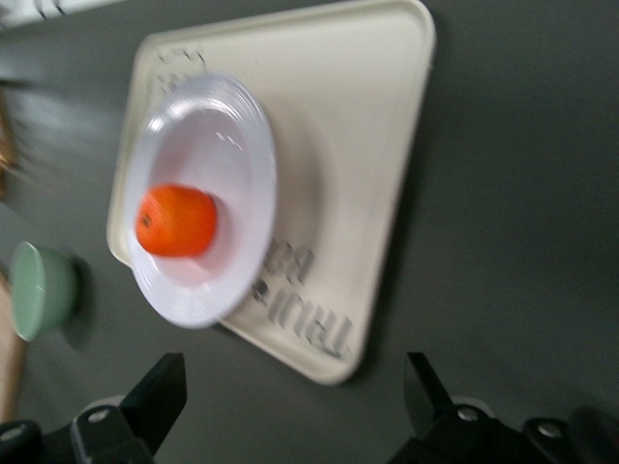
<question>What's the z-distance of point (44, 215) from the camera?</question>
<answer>about 658 millimetres</answer>
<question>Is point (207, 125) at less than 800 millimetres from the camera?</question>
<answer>yes</answer>
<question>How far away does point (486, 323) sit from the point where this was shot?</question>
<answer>about 209 millimetres</answer>
